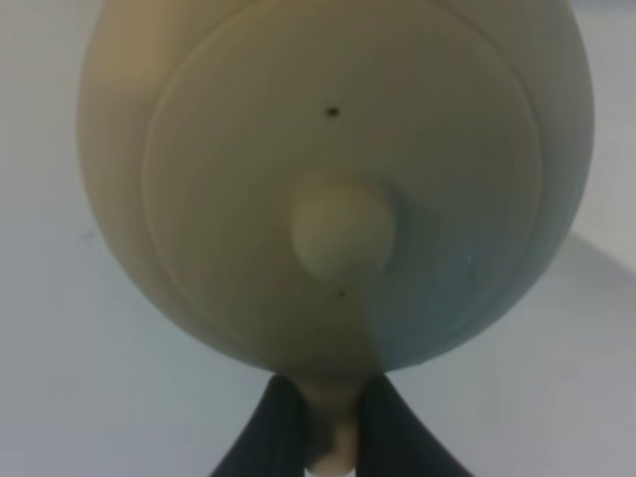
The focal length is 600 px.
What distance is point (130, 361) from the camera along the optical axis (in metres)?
0.242

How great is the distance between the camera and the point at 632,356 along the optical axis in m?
0.267

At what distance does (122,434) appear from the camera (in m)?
0.259

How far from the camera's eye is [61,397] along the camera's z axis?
24.7 centimetres

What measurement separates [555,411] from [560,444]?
0.76 inches

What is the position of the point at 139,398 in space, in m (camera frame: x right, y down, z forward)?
(-0.073, 0.067, 0.251)

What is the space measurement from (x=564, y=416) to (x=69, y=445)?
22.0 cm

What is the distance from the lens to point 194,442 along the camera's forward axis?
0.859 feet

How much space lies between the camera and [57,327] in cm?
23.2

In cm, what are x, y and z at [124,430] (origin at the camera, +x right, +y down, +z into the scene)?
(-8.1, 8.2, 25.8)

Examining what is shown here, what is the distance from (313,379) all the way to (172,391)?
0.157 m

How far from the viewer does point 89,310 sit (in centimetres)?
22.9

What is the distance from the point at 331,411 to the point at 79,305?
150 mm

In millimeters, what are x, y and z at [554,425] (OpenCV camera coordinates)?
(110, 88, 282)

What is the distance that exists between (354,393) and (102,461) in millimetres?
197

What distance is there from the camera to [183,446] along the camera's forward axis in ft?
0.862

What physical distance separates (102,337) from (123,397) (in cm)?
3.0

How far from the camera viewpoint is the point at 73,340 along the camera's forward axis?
235mm
